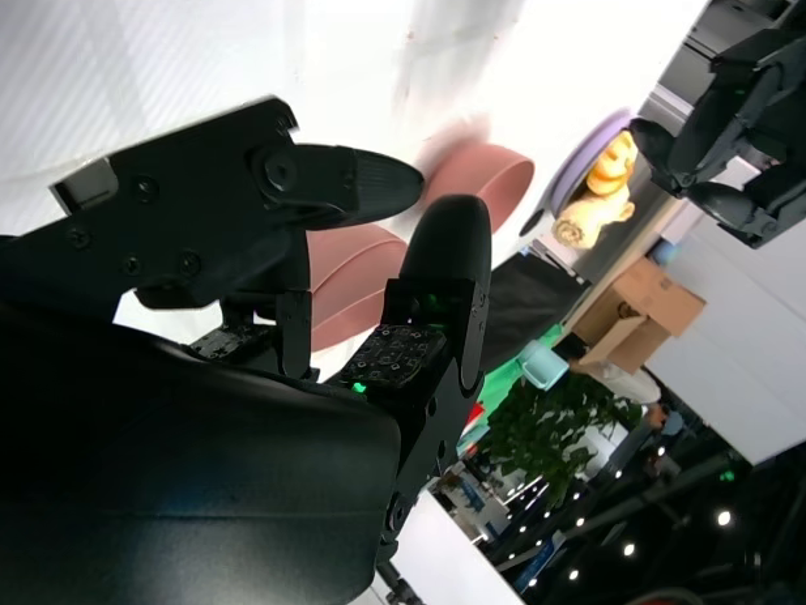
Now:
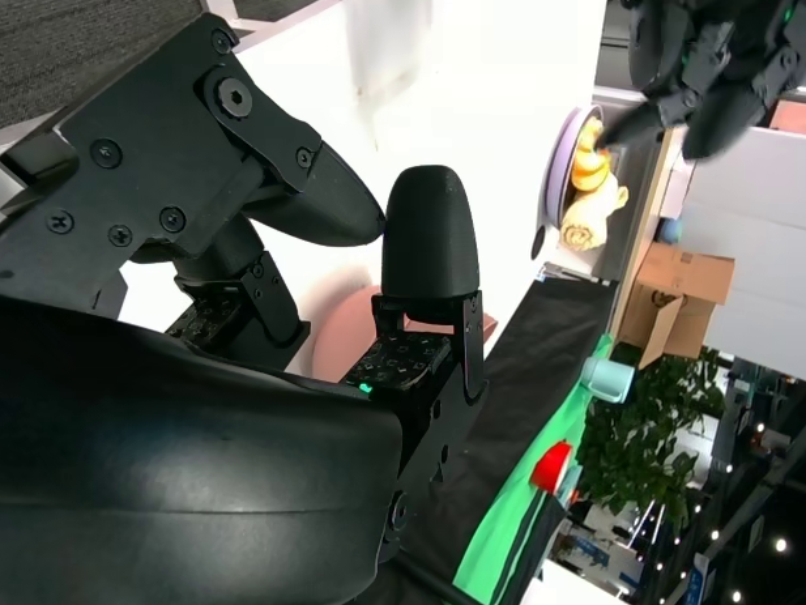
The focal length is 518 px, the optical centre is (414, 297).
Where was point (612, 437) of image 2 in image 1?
[530, 410]
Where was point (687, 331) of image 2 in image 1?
[635, 348]
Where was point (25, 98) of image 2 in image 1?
out of view
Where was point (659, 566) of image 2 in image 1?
[522, 528]
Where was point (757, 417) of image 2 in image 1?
[662, 442]
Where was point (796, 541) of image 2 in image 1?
[642, 551]
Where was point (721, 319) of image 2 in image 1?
[670, 350]
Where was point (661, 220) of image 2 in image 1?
[660, 240]
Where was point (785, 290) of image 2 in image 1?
[736, 347]
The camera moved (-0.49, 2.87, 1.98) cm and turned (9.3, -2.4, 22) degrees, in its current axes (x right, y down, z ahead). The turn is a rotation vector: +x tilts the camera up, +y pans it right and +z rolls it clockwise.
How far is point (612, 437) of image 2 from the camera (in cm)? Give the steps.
In image 1: (530, 410)
Lens distortion: small
With the camera's turn undone = (530, 410) rotated by (-9.3, 2.4, -22) degrees = (610, 442)
Shift in y = 442 - 437 = 5 px, too small to triangulate
Depth ≈ 318.8 cm
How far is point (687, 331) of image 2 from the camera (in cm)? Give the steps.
In image 1: (635, 348)
Lens distortion: small
With the camera's turn undone = (635, 348) rotated by (-9.3, 2.4, -22) degrees = (684, 339)
Shift in y = 339 - 331 = 8 px, too small to triangulate
Depth ≈ 193.1 cm
